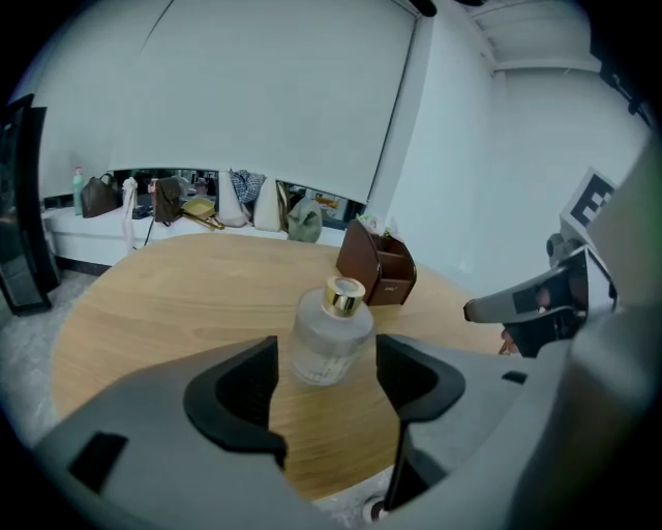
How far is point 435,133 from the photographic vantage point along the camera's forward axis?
0.74 metres

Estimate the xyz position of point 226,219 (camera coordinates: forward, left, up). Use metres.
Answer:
(0.604, 0.464, 0.186)

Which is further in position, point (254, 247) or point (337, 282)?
point (254, 247)

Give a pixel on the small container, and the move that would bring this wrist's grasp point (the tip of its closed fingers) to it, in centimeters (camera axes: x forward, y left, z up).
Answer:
(332, 336), offset (-0.7, 0.7, 0.1)

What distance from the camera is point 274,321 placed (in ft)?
0.63

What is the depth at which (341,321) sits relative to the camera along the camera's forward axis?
0.11m

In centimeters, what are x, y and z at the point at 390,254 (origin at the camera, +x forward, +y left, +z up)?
(29.3, -11.6, 1.5)

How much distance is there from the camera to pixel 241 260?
29.6 centimetres

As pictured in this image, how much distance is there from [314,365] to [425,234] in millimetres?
1268

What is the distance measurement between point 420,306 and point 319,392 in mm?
286

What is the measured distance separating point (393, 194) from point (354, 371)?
0.95 meters

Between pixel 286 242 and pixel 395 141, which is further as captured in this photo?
pixel 395 141

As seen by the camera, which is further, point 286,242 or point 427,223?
point 427,223

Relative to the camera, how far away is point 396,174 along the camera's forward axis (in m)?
0.84

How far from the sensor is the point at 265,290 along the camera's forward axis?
0.24 metres

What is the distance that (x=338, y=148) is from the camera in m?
0.82

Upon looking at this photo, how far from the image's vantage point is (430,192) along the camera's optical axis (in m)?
0.94

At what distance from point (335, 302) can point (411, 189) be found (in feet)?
3.40
